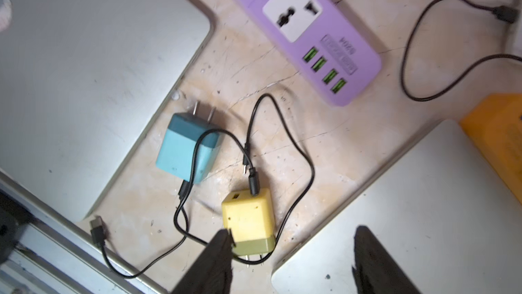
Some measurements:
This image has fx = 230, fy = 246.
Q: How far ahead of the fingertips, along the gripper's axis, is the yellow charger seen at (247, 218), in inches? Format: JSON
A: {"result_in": 2.9}
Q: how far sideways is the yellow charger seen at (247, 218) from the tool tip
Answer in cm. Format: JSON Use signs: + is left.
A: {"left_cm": 3.6}
